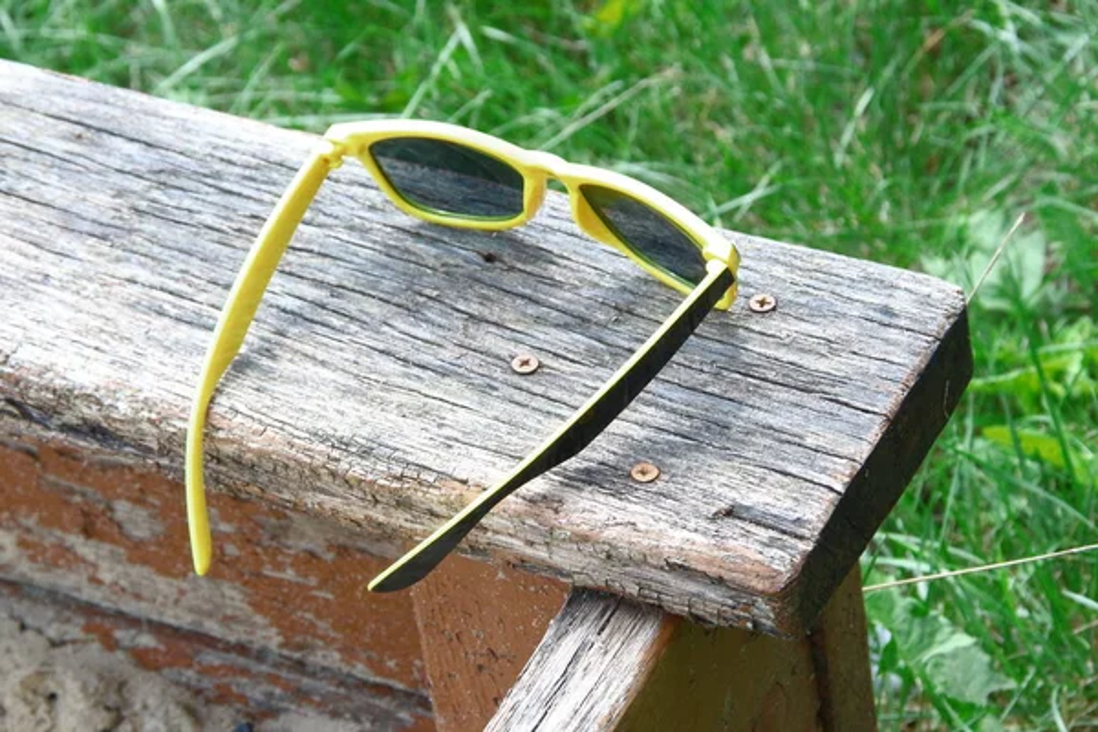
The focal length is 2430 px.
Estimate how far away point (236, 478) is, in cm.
70.1
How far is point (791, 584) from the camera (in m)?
0.626
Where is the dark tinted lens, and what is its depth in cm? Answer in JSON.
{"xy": [449, 178], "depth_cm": 76.5}
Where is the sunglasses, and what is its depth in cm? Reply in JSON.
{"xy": [478, 204], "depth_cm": 75.6}
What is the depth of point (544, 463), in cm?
64.7
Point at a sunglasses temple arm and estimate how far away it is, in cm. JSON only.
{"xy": [236, 332], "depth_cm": 71.0}
